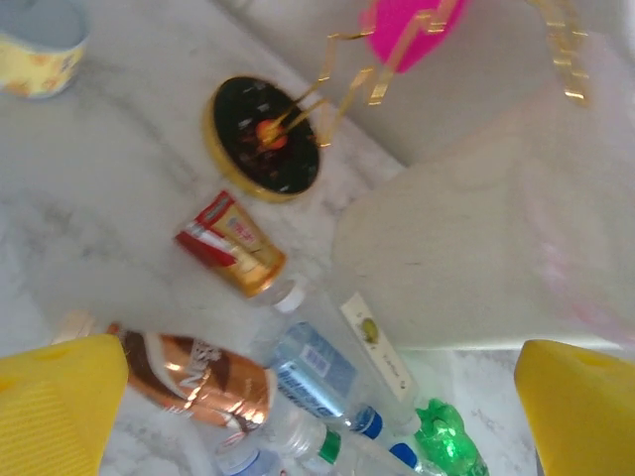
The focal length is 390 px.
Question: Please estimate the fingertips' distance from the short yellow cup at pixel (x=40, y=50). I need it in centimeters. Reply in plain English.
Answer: roughly 31.3 cm

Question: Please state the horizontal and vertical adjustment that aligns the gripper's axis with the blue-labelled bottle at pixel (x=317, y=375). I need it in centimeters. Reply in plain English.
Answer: Aligning the claw with the blue-labelled bottle at pixel (x=317, y=375) in the gripper frame takes 0.2 cm left and 20.9 cm down.

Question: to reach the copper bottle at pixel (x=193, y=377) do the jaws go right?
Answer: No

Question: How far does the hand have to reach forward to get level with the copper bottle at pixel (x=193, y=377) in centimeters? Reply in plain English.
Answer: Roughly 12.4 cm.

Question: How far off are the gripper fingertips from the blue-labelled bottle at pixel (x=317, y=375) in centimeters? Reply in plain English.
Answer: About 27.2 cm from the blue-labelled bottle at pixel (x=317, y=375).

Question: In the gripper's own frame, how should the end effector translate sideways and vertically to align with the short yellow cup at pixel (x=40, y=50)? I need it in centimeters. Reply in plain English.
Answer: Aligning the claw with the short yellow cup at pixel (x=40, y=50) in gripper coordinates takes 20.2 cm left and 5.3 cm up.

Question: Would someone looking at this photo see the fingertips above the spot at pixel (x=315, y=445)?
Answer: Yes.

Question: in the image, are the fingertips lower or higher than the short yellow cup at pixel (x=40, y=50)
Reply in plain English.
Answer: The fingertips are lower in the image.

